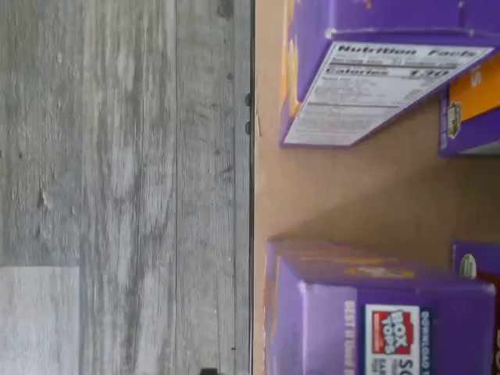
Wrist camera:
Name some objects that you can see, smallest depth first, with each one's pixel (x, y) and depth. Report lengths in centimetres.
- purple snack box: [330, 308]; 11.1 cm
- purple snack box: [350, 68]; 14.0 cm
- purple snack box: [472, 260]; 27.9 cm
- brown cardboard sheet: [391, 191]; 31.3 cm

